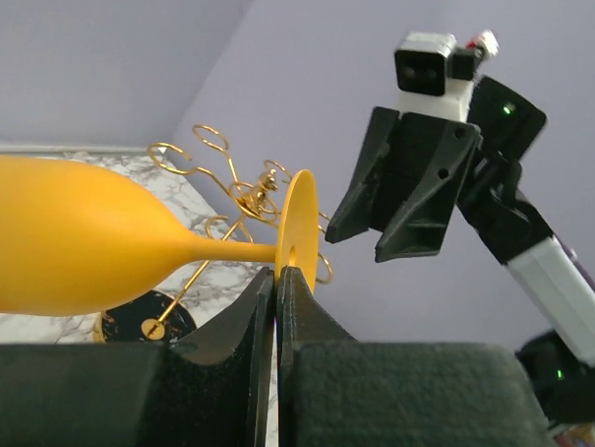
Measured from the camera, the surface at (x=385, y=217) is 332mm away.
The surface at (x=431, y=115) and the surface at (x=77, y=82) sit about 669mm from each other.
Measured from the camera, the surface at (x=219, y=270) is 804mm away.
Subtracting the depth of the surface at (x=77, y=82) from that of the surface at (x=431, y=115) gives -397mm.
